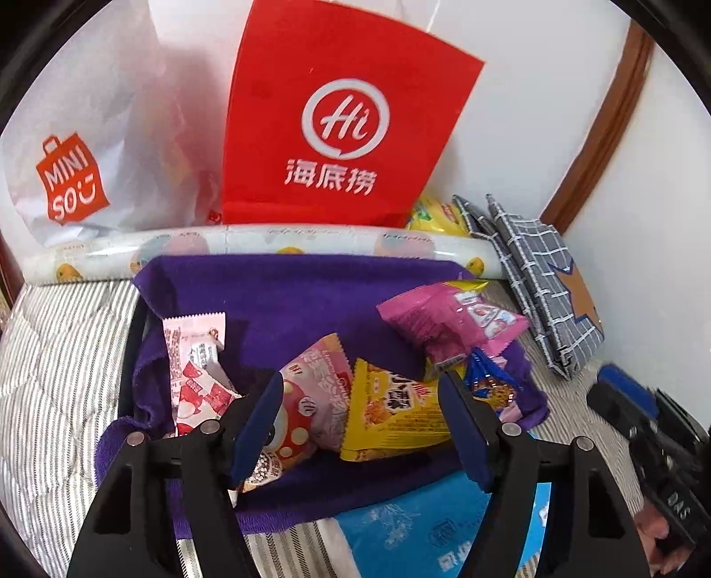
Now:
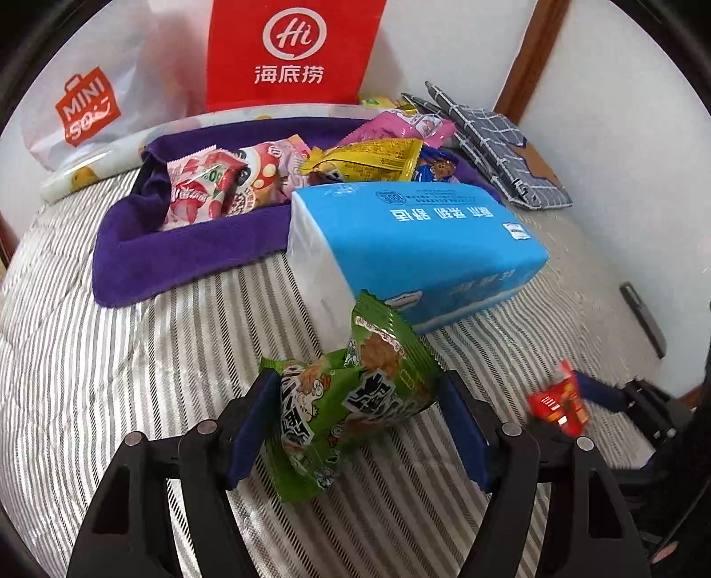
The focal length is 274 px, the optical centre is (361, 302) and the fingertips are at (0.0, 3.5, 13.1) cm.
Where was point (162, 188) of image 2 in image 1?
[159, 367]
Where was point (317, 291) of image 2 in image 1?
out of view
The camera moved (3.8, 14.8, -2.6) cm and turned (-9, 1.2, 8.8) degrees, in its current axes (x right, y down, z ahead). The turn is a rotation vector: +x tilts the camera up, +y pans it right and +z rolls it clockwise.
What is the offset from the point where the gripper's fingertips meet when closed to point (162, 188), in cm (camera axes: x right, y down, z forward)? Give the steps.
Match in image 1: (159, 367)
Lens distortion: too large to triangulate
Estimated depth ≈ 18.0 cm
Right of the camera ≈ -17.6 cm
Down from the camera ≈ -10.2 cm
From the fingertips = (right, down, depth) - fingertips = (-17.6, -10.2, 18.0) - (0.0, 3.5, 13.1) = (-17.6, -13.7, 4.9) cm
If I closed now, would that point be between the fingertips? no
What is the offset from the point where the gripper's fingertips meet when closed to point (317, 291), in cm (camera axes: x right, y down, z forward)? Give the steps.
Match in image 1: out of view, so can't triangulate
Estimated depth ≈ 13.3 cm
Right of the camera = (x - centre x) × depth / focal length = (317 - 361) × 13.3 / 274 = -2.1 cm
Down from the camera = (y - centre y) × depth / focal length = (291 - 302) × 13.3 / 274 = -0.5 cm
From the fingertips = (right, down, depth) - fingertips = (-2.1, -0.5, 13.3) - (0.0, 3.5, 13.1) = (-2.1, -4.0, 0.2) cm
If I closed now, would that point be between the fingertips? no
